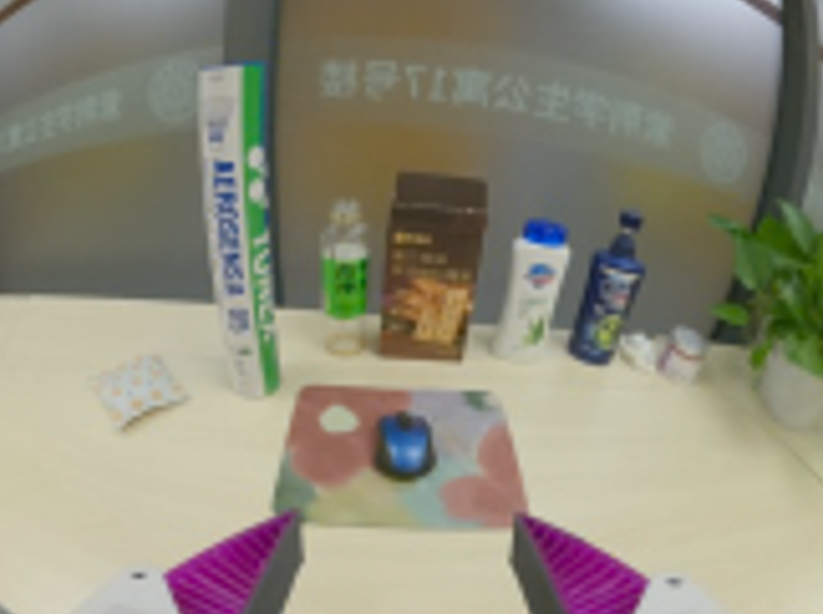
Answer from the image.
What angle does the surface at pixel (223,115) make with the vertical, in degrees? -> 3
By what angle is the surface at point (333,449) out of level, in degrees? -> 2
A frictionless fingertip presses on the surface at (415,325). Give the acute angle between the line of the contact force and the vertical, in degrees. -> 90
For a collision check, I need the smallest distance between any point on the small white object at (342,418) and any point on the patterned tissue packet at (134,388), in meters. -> 0.180
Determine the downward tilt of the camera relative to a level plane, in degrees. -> 29
